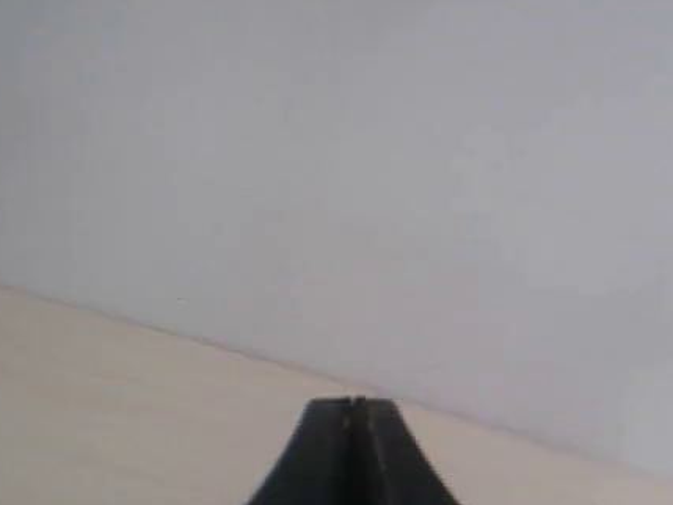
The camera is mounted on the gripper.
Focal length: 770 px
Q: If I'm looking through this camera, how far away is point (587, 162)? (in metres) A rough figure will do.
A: 0.68 metres
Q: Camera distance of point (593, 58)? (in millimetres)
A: 647 millimetres
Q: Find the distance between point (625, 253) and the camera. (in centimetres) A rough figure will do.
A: 71 centimetres
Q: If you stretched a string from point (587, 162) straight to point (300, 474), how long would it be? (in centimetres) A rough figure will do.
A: 64 centimetres
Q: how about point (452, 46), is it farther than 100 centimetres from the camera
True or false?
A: false
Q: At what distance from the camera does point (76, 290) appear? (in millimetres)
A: 704 millimetres
